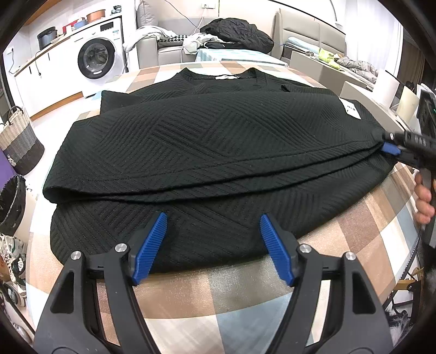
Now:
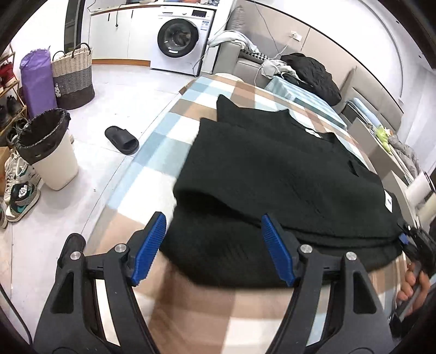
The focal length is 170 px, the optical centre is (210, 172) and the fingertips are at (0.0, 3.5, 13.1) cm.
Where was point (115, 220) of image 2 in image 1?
[32, 241]
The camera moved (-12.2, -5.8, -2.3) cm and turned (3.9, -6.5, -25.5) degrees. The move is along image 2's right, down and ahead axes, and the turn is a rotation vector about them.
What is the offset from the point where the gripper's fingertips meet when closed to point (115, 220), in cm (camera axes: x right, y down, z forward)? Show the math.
In image 1: (32, 241)
Lens distortion: too large to triangulate
Depth ≈ 14.4 cm
Right of the camera ≈ -9.5 cm
Down from the camera ≈ 4.8 cm
From the fingertips = (right, down, depth) − fingertips = (-9.5, 4.8, 14.4) − (0.0, 3.5, 13.1) = (-9.5, 1.3, 1.3) cm
Between the fingers? no
